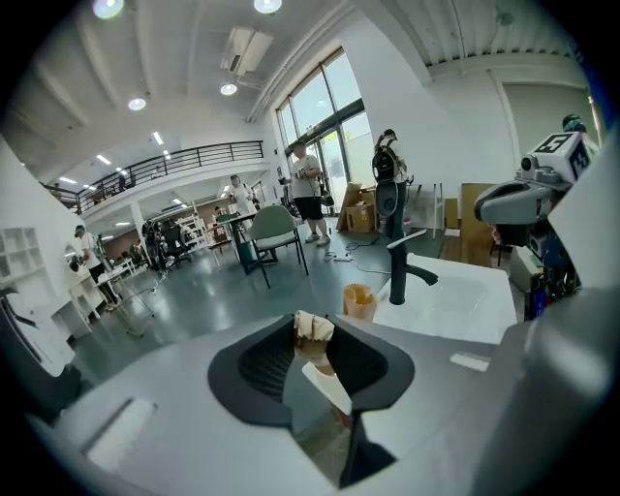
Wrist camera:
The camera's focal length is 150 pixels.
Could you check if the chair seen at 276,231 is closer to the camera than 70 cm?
no
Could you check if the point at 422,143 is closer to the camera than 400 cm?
yes
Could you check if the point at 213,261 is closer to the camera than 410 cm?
yes
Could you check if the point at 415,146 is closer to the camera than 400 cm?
yes
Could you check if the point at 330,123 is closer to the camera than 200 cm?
no
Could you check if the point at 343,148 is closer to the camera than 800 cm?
yes
